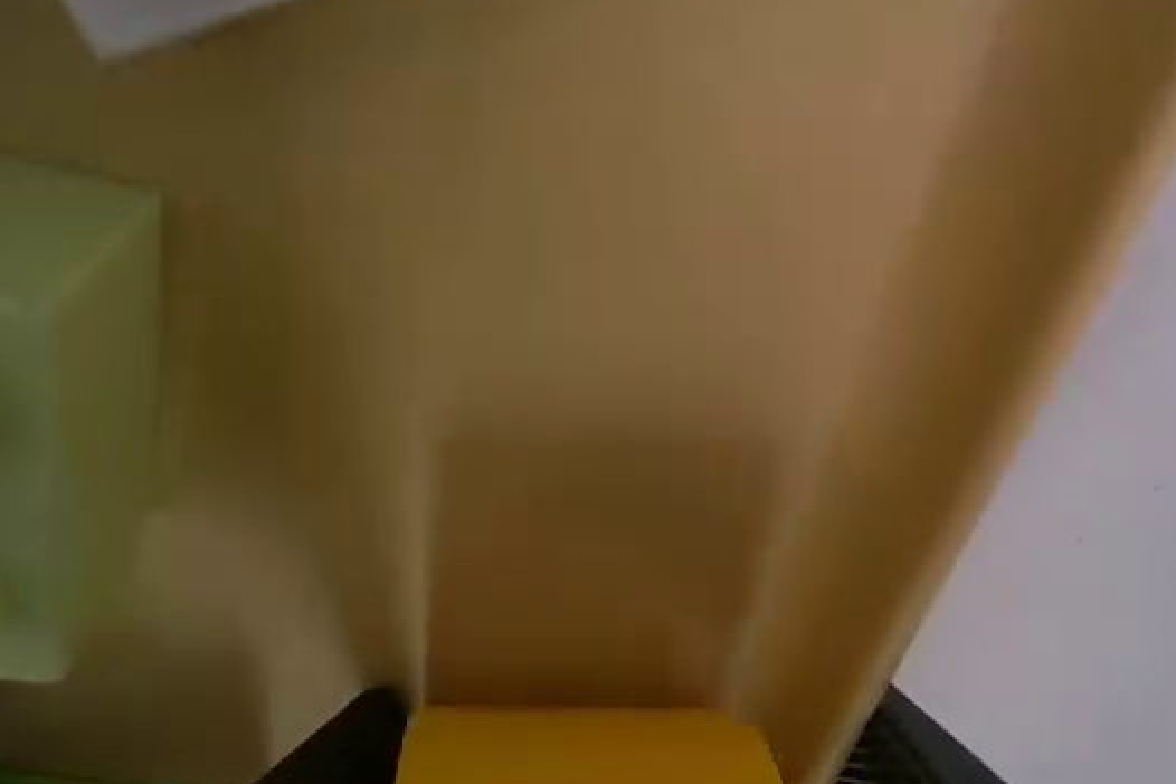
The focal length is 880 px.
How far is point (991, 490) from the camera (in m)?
0.071
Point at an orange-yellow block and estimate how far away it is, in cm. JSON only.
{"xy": [589, 762], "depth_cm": 7.2}
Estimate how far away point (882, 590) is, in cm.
8.0
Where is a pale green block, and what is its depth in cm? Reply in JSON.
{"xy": [43, 405], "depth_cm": 4.8}
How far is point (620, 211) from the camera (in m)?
0.064
